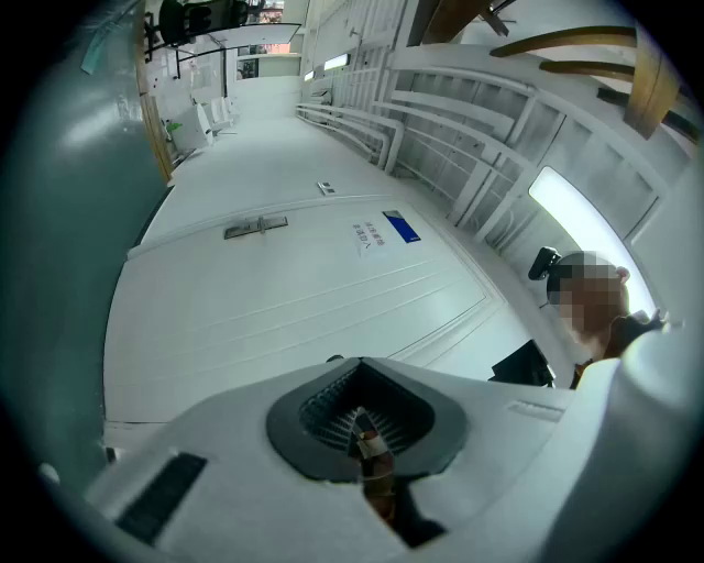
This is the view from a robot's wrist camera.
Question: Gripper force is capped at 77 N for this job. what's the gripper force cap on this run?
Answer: The gripper force is capped at 77 N.

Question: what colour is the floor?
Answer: Dark green

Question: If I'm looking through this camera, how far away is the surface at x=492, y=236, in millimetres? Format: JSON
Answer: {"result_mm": 1140}

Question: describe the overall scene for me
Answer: A fisheye view, turned on its side, of an indoor space with a closed door, pale walls and exposed pipes and lights overhead. Part of the pale device carrying the camera fills the bottom of the frame, and a person with a pixelated face is at the right. Furniture and other items are visible in the background at the top left.

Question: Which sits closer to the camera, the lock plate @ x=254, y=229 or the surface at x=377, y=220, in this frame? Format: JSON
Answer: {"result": "lock plate @ x=254, y=229"}

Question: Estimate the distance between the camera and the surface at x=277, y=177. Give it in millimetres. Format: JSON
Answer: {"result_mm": 1172}

